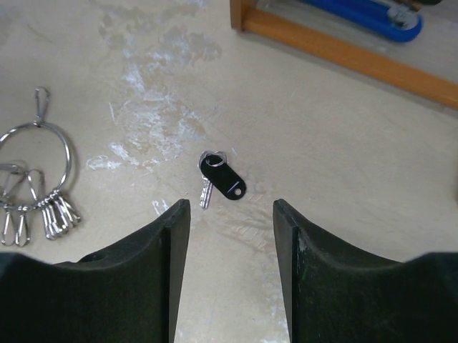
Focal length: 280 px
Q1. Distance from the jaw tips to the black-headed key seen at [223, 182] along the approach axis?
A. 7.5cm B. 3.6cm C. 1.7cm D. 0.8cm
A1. A

